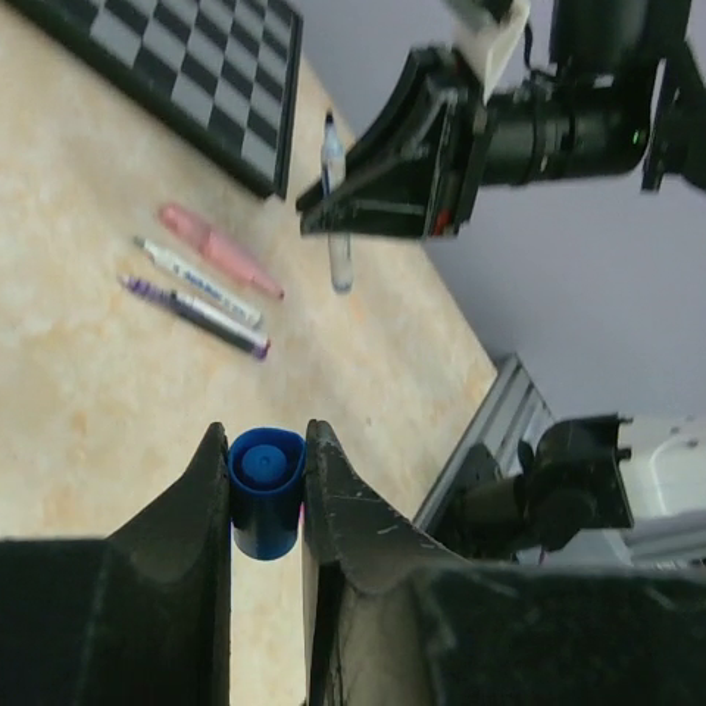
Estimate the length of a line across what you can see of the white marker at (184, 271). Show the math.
Real size ≈ 10.8 cm
Opposite edges: (134, 238), (259, 322)
Size in the image = √((259 - 134)² + (322 - 238)²) = 151 px
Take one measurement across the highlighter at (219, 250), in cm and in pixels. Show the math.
Real size ≈ 11.5 cm
Opposite edges: (164, 206), (279, 298)
Size in the image = √((279 - 164)² + (298 - 206)²) = 147 px
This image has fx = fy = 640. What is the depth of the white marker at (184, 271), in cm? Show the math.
Distance from the camera = focal length × real size / size in the image = 640 × 10.8 / 151 = 45.8 cm
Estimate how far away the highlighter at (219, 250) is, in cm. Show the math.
Distance from the camera = focal length × real size / size in the image = 640 × 11.5 / 147 = 50.1 cm
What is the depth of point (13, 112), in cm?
39.5
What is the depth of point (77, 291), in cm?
37.6
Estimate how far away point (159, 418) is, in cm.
38.1
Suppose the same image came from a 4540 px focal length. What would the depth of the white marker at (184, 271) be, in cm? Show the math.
Distance from the camera = focal length × real size / size in the image = 4540 × 10.8 / 151 = 324.7 cm
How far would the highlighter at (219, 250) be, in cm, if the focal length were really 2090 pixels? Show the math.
Distance from the camera = focal length × real size / size in the image = 2090 × 11.5 / 147 = 163.5 cm
